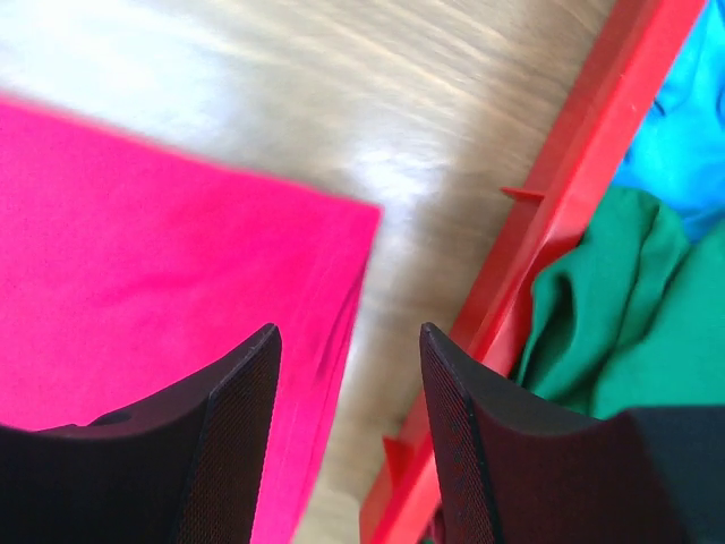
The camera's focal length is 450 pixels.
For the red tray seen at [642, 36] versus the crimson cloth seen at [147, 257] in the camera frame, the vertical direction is up.
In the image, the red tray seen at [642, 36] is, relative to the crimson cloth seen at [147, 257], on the right.
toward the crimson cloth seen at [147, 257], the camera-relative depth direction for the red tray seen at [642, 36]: farther
